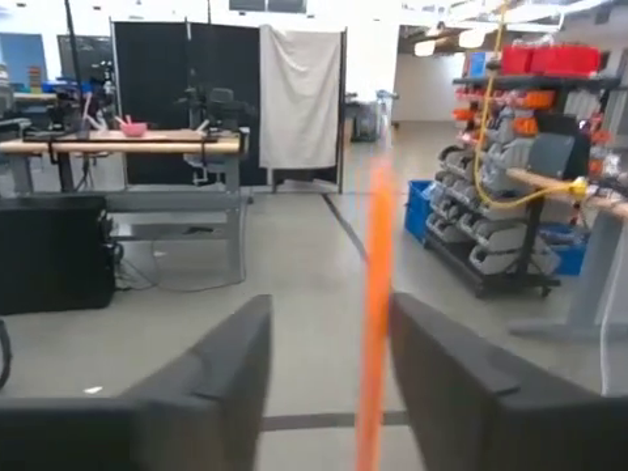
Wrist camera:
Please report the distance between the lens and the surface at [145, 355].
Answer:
It's 73 inches away.
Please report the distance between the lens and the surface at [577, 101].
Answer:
It's 84 inches away.
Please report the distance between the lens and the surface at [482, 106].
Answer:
It's 104 inches away.
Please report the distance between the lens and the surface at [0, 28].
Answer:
It's 160 inches away.
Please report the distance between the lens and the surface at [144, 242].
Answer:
It's 119 inches away.
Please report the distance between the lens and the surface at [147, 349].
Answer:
It's 75 inches away.
